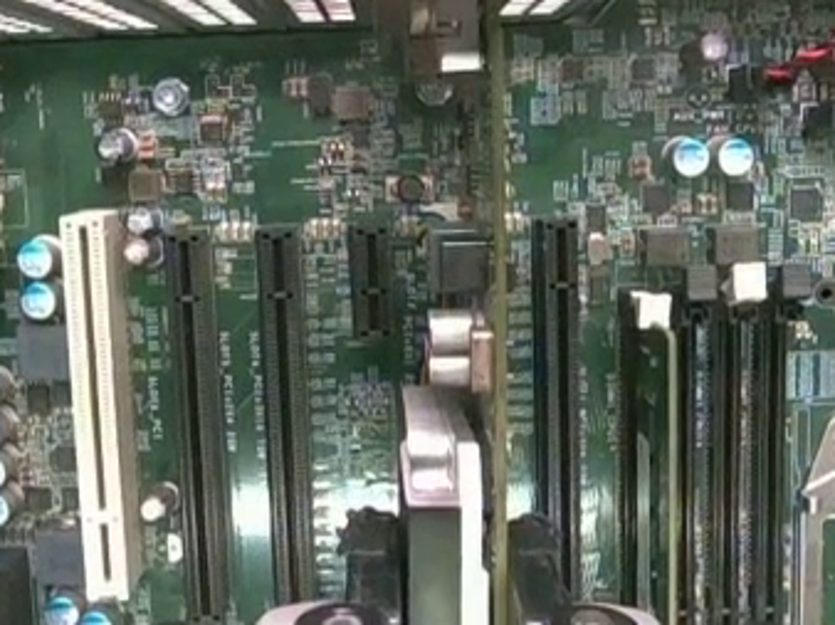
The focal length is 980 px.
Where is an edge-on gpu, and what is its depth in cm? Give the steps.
Position in the image: (440, 517)
Endpoints: (405, 600), (487, 597)
Span in pixels = sqrt((487 - 405)^2 + (600 - 597)^2) = 82 px
Real span: about 1.2 cm
Depth = focal length * real span / span in pixels = 980 * 1.2 / 82 = 14.3 cm
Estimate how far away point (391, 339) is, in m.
0.22
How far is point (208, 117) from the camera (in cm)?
21.6
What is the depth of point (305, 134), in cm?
21.8
